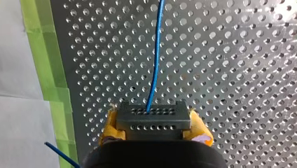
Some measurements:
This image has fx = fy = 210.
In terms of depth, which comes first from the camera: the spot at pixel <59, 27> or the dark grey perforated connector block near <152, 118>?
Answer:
dark grey perforated connector block near <152, 118>
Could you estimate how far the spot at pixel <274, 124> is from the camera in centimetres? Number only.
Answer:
32.2
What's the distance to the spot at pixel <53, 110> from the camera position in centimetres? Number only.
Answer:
38.0
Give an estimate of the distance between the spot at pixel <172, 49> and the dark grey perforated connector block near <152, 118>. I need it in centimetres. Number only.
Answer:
20.4
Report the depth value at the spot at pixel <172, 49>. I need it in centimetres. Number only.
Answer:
30.7
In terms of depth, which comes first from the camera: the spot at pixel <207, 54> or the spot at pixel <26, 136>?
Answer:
spot at pixel <207, 54>
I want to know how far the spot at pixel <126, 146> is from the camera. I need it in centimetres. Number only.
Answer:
8.2
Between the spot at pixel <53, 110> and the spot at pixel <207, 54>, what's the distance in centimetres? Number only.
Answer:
28.1
